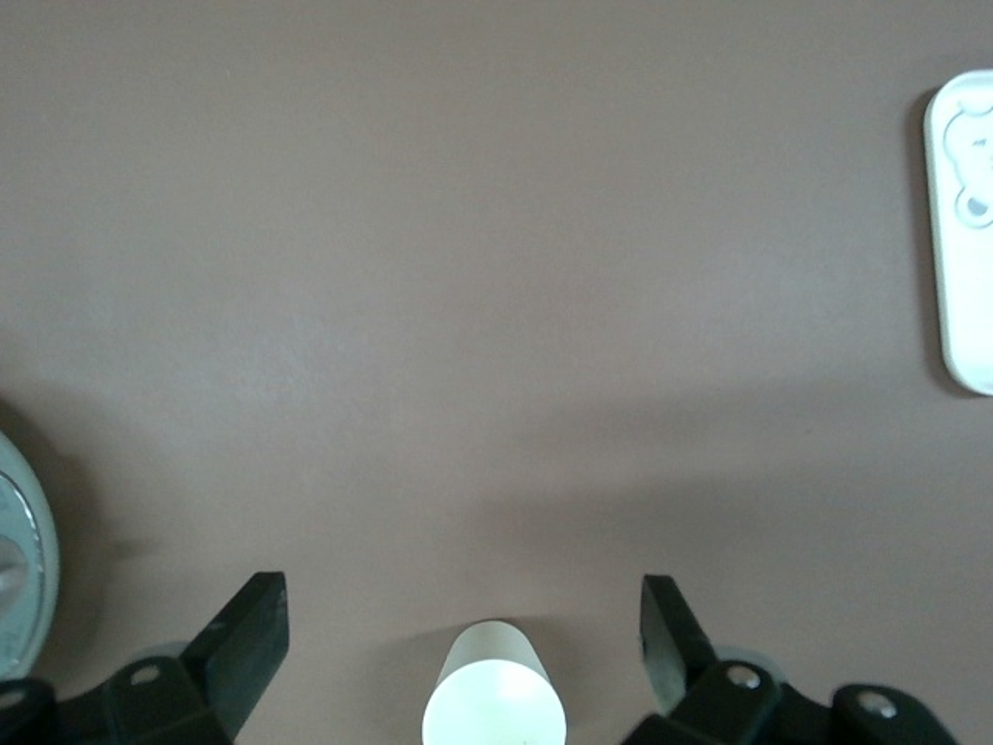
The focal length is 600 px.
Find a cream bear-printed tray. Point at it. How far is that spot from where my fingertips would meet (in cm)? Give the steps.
Where the fingertips would meet: at (463, 606), depth ≈ 16.4 cm
Cream bear-printed tray: at (959, 312), depth ≈ 41.5 cm
Ahead = object depth - fingertip depth = 41.5 - 16.4 = 25.1 cm
Right of the fingertips ≈ 33.0 cm
Down from the fingertips ≈ -10.9 cm
Total distance = √(ahead² + right² + down²) = √(25.1² + 33.0² + (-10.9)²) = 42.9 cm
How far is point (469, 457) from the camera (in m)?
0.403
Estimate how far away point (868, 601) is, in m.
0.412
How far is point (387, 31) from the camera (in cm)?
40.4
